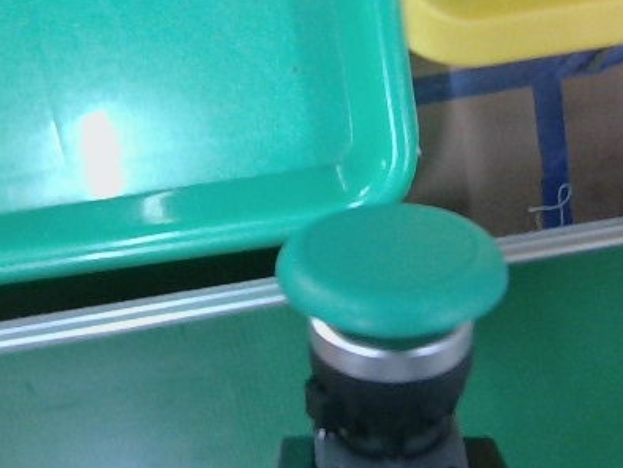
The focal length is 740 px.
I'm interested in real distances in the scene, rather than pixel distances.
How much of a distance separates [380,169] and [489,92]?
0.057 m

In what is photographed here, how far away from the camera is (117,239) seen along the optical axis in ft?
0.828

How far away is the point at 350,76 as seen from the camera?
0.805 ft

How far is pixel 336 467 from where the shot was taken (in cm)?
13.8

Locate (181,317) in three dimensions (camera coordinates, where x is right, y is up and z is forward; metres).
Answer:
(-0.038, -0.024, 0.214)

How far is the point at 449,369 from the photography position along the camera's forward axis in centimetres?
13.3

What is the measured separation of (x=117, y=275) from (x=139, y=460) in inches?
3.00

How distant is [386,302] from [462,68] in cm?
15.6

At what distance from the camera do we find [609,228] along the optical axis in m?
0.215

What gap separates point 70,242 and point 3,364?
2.00 inches

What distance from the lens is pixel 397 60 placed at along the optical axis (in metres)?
0.227

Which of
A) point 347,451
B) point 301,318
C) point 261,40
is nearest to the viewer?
point 347,451

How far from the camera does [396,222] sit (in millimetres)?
153

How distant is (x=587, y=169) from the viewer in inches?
10.48

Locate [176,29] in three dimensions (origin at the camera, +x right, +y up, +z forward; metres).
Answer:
(-0.047, 0.071, 0.256)

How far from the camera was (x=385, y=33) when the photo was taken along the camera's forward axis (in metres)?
0.225

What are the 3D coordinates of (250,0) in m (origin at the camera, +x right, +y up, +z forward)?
(-0.021, 0.080, 0.252)

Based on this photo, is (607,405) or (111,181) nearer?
(607,405)

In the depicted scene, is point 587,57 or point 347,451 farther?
point 587,57

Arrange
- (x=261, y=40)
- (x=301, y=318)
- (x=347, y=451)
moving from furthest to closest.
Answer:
1. (x=261, y=40)
2. (x=301, y=318)
3. (x=347, y=451)

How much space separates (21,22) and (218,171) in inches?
3.36

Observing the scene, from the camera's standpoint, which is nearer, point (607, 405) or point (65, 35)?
point (607, 405)

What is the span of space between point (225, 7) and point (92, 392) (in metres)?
0.134
